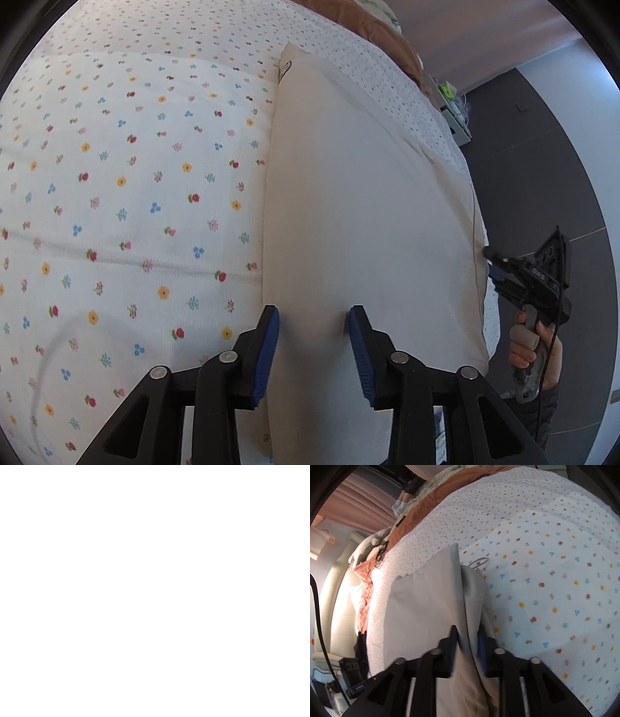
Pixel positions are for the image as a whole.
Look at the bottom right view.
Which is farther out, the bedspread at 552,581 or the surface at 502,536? surface at 502,536
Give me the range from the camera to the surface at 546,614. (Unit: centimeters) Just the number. 12.4
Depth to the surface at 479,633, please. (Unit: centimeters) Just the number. 9.8
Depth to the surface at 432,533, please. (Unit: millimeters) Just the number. 393
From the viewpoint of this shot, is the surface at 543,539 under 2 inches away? no
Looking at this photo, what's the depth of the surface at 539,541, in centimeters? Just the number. 14.7
